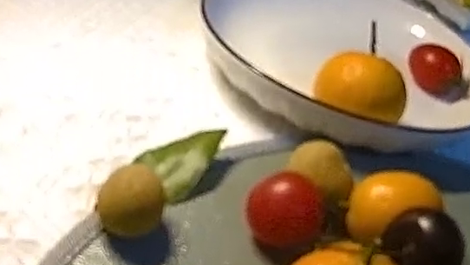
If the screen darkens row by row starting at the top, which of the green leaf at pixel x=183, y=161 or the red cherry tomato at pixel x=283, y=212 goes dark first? The green leaf
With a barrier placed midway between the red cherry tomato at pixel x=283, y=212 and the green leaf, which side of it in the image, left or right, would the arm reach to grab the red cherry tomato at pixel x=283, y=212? Right
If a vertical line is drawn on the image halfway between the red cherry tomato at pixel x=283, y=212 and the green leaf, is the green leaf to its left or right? Left
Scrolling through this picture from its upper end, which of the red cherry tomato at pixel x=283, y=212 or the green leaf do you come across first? The green leaf
